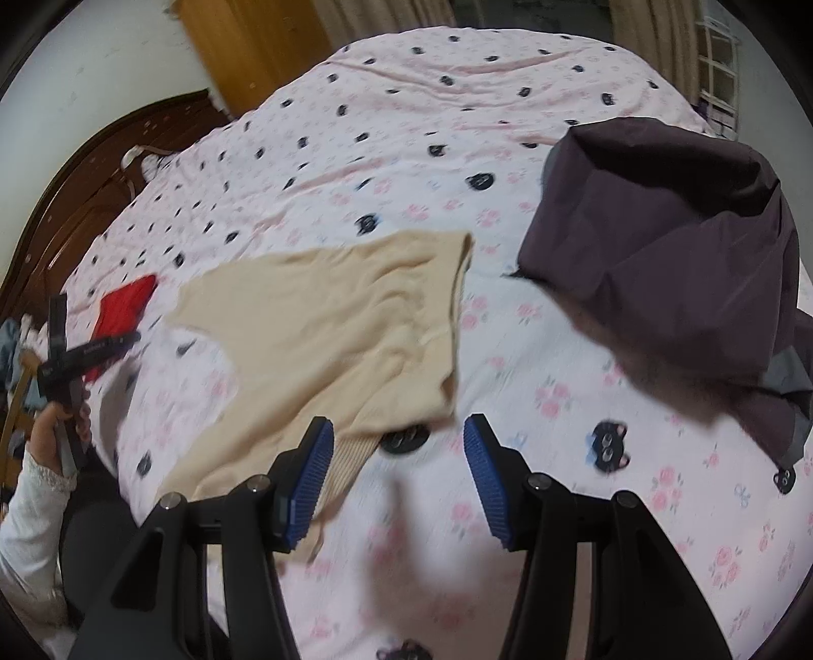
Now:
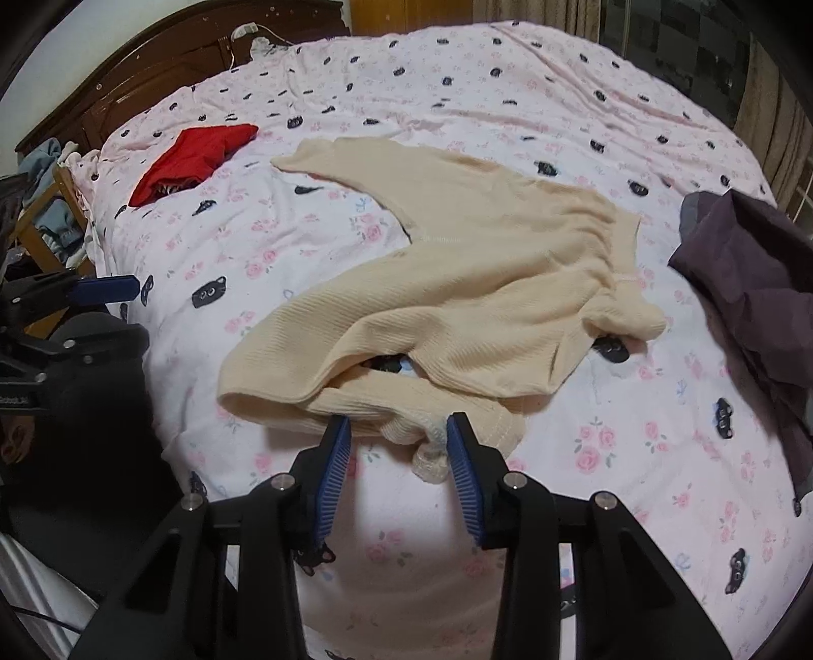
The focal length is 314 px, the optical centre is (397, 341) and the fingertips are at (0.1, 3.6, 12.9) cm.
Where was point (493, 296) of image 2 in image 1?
[292, 424]
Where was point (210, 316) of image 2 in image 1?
[148, 484]
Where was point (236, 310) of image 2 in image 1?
[158, 478]
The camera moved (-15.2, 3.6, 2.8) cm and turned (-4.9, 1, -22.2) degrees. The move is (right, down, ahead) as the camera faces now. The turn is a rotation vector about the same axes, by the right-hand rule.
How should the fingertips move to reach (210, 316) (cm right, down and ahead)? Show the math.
In image 1: (148, 484)
Lens distortion: too large to triangulate
Depth by eye ≈ 18.4 cm
Right of the camera ≈ -12.7 cm
Down from the camera ≈ -1.7 cm
From the fingertips = (right, down, depth) − fingertips = (-12.7, -1.7, 18.4) − (0.1, 3.6, 12.9) = (-12.8, -5.3, 5.5) cm
Between the fingers? no
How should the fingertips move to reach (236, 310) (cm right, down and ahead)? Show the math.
In image 1: (158, 478)
Lens distortion: too large to triangulate
Depth by eye ≈ 18.4 cm
Right of the camera ≈ -10.5 cm
Down from the camera ≈ -2.0 cm
From the fingertips = (right, down, depth) − fingertips = (-10.5, -2.0, 18.4) − (0.1, 3.6, 12.9) = (-10.6, -5.6, 5.5) cm
Between the fingers? no
